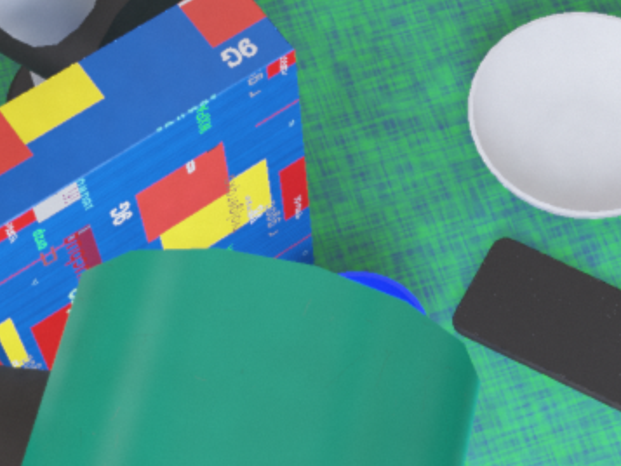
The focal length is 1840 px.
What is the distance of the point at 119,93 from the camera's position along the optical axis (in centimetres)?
94.8

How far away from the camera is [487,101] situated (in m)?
1.268

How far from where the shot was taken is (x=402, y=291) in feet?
3.650

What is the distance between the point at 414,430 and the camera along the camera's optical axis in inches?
15.31

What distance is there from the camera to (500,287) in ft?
4.004

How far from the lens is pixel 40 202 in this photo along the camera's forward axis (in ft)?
3.027

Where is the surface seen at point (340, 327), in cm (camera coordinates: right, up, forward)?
(0.6, -2.0, 38.4)

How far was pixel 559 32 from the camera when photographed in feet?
4.207

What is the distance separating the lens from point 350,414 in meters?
0.379

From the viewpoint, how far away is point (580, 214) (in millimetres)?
1204
